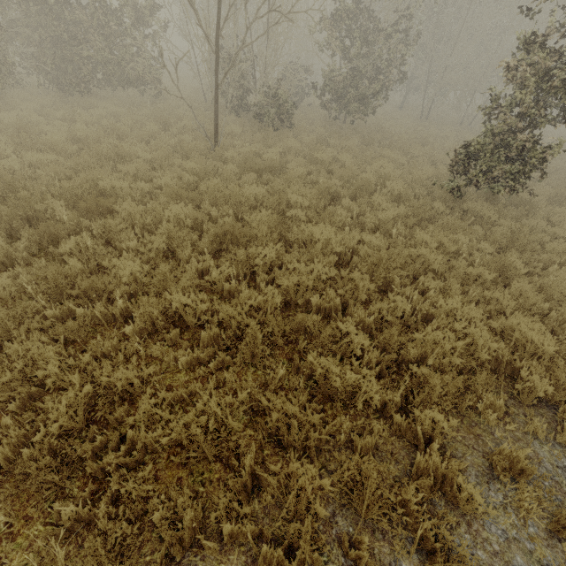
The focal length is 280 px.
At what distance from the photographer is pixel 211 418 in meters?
2.94

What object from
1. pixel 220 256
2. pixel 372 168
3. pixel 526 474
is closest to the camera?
pixel 526 474

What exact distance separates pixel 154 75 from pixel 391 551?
18284mm

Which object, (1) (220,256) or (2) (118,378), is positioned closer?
(2) (118,378)

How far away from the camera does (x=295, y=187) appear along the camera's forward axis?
7.36 metres

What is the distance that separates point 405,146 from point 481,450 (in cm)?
1307

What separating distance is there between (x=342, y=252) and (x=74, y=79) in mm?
14028

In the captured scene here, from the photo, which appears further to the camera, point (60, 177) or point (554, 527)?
point (60, 177)

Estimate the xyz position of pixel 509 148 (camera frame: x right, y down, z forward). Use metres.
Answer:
(5.59, -3.32, 6.97)

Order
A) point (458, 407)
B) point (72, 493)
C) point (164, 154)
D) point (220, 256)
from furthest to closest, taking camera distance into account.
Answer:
point (164, 154), point (220, 256), point (458, 407), point (72, 493)

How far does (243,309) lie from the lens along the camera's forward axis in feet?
13.2

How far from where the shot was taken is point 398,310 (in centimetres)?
449

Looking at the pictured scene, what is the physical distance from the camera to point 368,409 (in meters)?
3.53

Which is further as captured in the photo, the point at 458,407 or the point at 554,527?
the point at 458,407

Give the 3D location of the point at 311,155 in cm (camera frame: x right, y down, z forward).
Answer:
(109, -483, 1070)

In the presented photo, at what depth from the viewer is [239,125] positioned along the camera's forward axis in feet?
42.4

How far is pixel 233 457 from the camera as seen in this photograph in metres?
2.69

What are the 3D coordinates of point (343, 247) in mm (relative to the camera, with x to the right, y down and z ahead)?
(1215, -718, 5676)

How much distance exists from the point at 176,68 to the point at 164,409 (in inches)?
383

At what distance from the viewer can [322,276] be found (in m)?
4.81

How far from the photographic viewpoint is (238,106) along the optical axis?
578 inches

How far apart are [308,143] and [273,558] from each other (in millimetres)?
12276

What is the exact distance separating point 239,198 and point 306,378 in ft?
14.8
